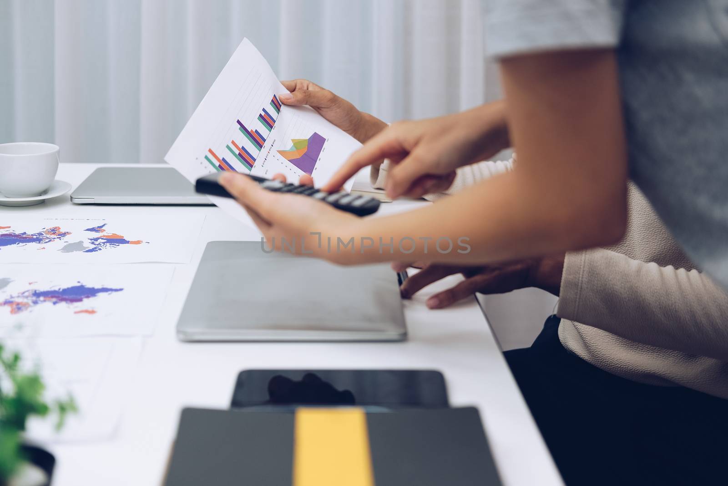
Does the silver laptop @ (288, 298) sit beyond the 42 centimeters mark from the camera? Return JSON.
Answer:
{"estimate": true}
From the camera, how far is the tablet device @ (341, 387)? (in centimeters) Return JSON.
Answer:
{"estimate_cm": 85.5}
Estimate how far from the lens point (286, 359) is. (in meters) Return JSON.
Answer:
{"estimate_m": 0.906}
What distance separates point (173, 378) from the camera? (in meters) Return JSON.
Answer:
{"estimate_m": 0.873}
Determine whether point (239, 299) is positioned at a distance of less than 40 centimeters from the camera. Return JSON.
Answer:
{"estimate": false}
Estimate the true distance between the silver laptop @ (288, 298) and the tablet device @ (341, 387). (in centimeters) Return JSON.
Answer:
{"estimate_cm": 15.6}
